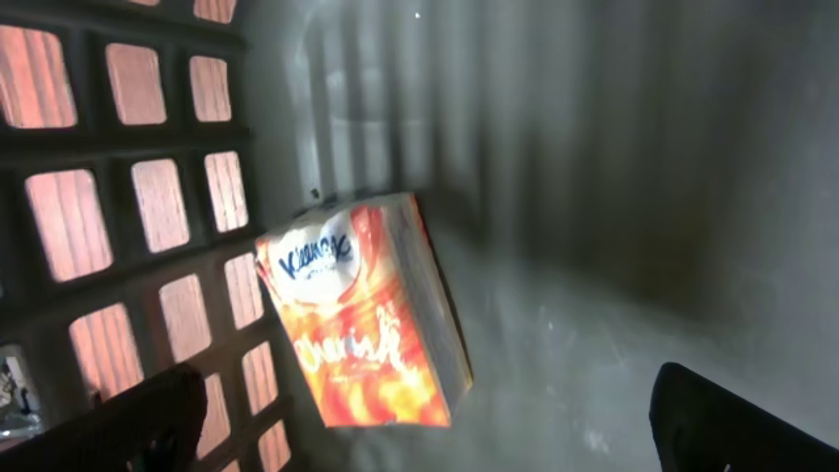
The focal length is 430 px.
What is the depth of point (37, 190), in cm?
9.5
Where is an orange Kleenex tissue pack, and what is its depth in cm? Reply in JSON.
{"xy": [367, 315], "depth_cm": 12.9}
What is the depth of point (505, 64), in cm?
12.8
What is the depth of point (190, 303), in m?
0.13
